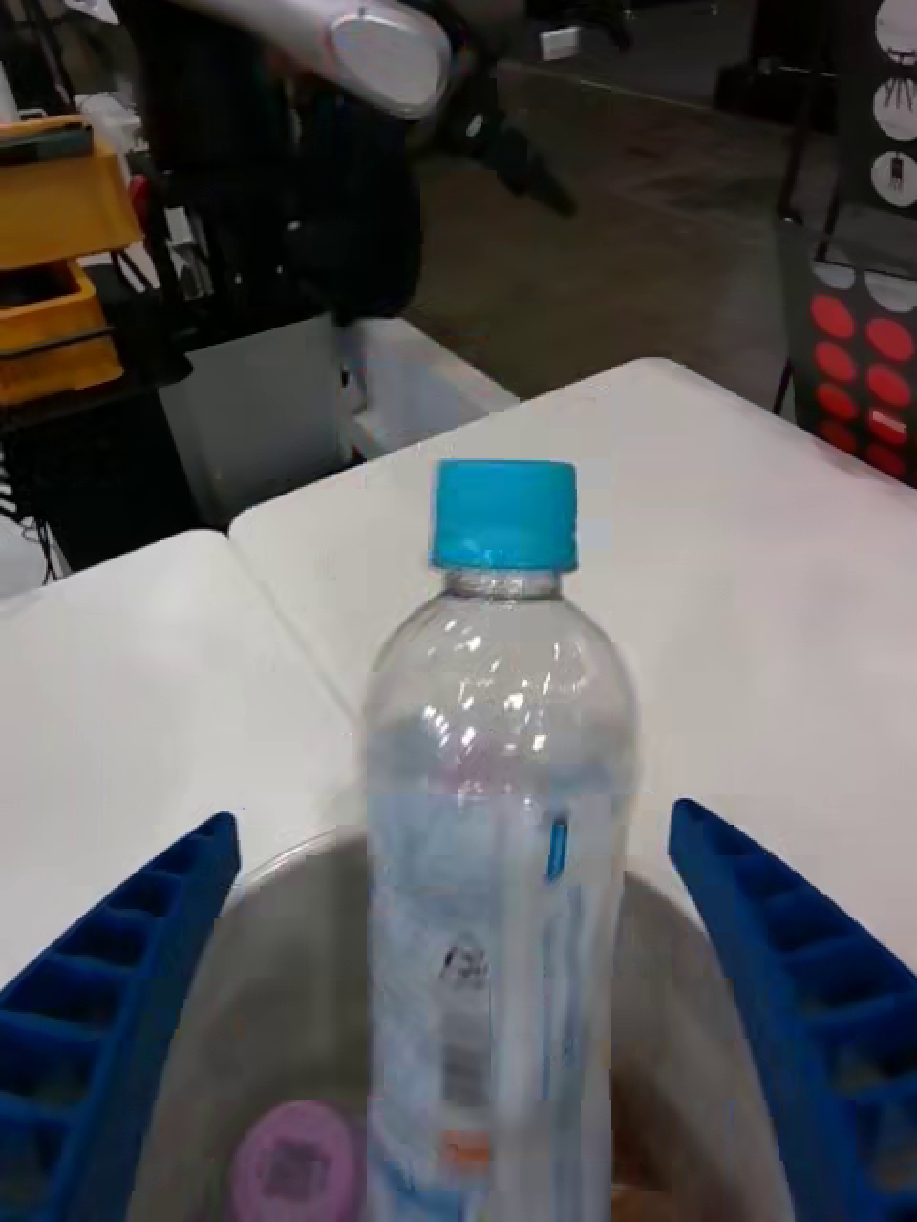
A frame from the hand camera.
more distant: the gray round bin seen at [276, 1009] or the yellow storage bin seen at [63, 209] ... the yellow storage bin
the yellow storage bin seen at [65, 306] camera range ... 89 cm
